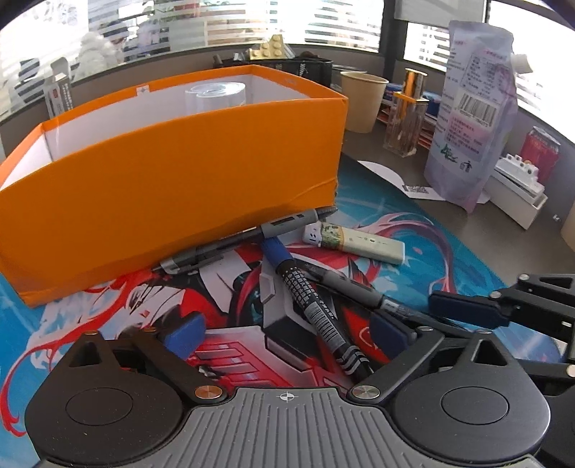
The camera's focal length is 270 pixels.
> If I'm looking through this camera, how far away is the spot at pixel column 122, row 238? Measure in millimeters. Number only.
153
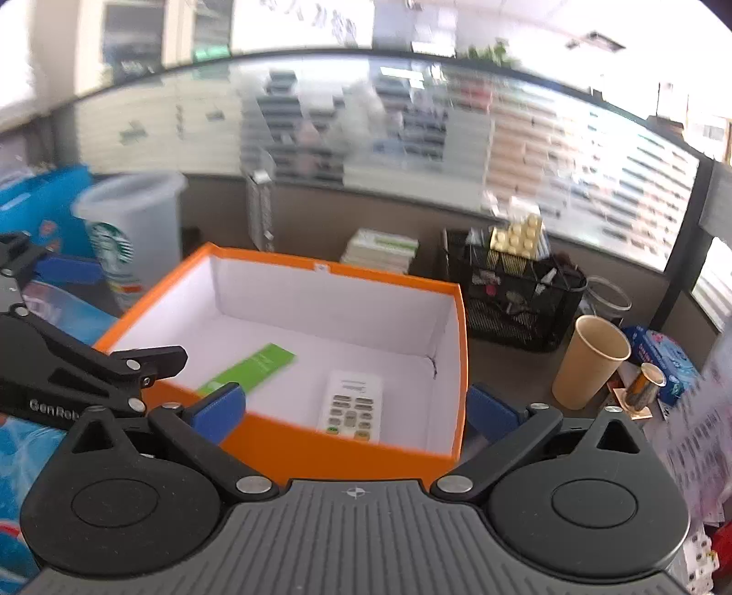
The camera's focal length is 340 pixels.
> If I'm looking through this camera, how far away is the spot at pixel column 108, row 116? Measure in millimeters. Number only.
543
